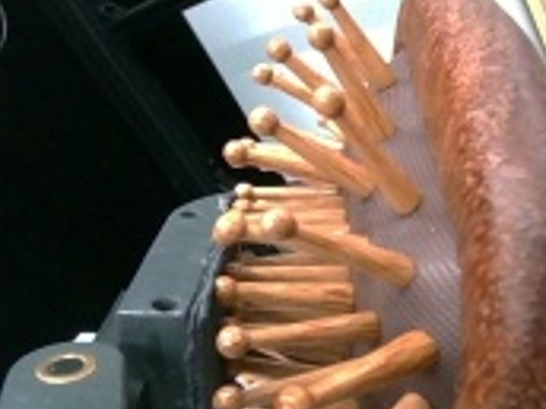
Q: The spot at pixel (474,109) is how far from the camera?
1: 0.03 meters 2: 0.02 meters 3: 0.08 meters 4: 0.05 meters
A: 3
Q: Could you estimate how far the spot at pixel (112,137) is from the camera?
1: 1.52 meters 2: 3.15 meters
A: 1
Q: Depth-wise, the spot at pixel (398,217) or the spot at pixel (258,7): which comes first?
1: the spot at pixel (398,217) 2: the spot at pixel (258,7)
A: 1
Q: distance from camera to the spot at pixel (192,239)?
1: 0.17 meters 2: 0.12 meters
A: 2
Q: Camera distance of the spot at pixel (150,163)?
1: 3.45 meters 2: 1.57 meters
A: 2
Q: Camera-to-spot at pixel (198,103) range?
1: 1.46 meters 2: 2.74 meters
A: 1
